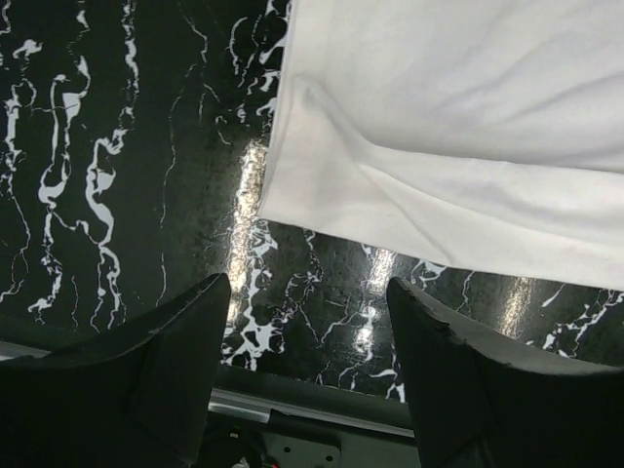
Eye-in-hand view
Given point (388, 278) and point (419, 47), return the one closer to the camera.
1) point (419, 47) 2) point (388, 278)

1

Along the viewing direction, how far away is point (128, 439)?
1) 69 mm 2) 98 mm

1

In this picture, how far from the camera is point (316, 423)?
1) 356 mm 2) 655 mm

1

Tell me how far into the scene point (18, 107) sits, measured from the camera.
1) 296 mm 2) 203 mm 3) 139 mm

1

Determine the distance from point (219, 40) to point (316, 423).
1) 339 mm 2) 735 mm

1

distance camera point (219, 40)
1) 280 mm 2) 756 mm 3) 460 mm 4) 171 mm

1

